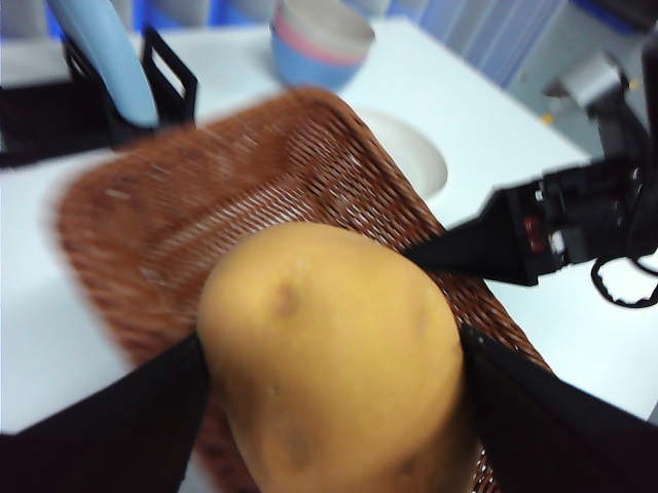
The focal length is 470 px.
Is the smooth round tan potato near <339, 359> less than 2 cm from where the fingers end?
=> nope
